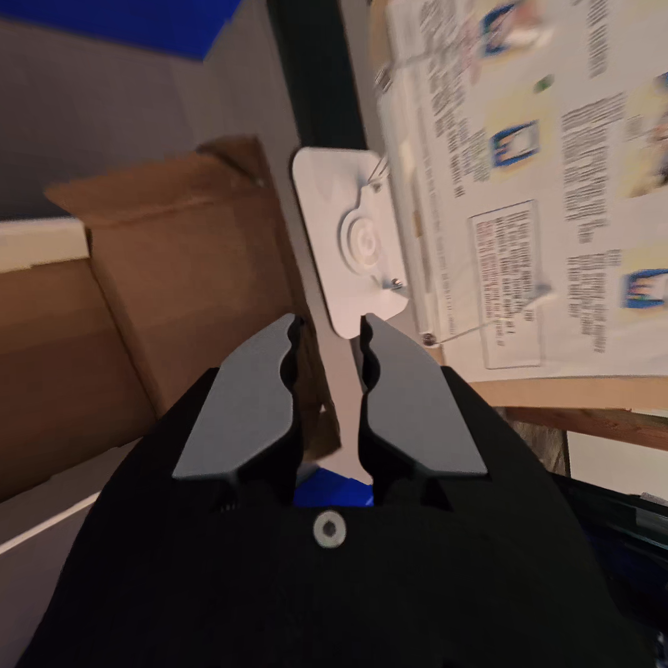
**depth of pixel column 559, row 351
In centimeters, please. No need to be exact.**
22 cm

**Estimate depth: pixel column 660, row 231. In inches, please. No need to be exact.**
7 in

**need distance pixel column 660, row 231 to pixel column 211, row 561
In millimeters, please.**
271 mm

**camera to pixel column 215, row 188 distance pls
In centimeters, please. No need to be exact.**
15 cm

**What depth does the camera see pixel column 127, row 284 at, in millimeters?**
169 mm

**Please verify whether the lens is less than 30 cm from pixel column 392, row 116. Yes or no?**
yes

